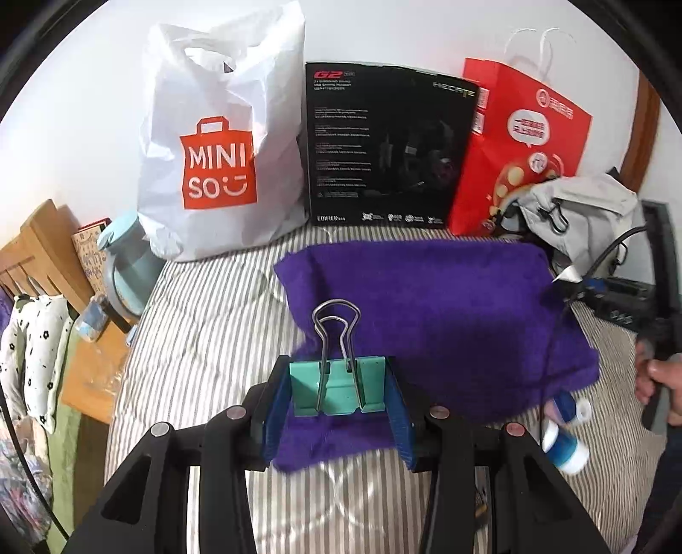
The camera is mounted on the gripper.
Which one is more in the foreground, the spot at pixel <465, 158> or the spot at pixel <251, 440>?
the spot at pixel <251, 440>
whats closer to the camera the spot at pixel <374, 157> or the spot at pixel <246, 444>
the spot at pixel <246, 444>
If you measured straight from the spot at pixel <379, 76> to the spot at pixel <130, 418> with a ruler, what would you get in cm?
46.3 centimetres
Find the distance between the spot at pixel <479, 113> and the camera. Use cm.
24.8 centimetres
